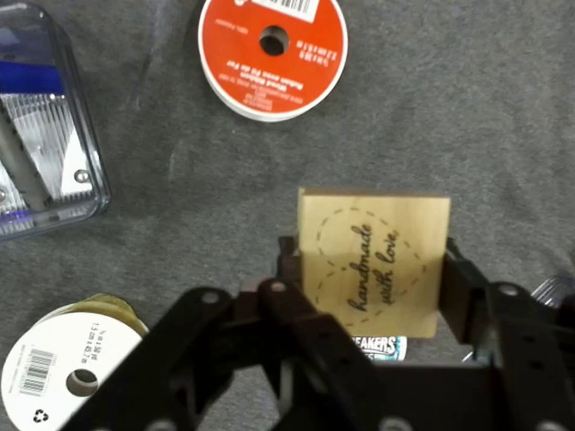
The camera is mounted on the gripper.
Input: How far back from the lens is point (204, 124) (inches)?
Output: Roughly 12.4 in from the viewpoint.
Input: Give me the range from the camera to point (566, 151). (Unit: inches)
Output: About 14.6 in from the camera.
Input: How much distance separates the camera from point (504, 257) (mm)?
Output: I'd estimate 371 mm.
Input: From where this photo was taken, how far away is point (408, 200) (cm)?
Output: That's 15.2 cm.
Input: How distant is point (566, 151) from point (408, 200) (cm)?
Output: approx 29.6 cm
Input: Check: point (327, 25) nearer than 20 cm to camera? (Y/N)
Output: N
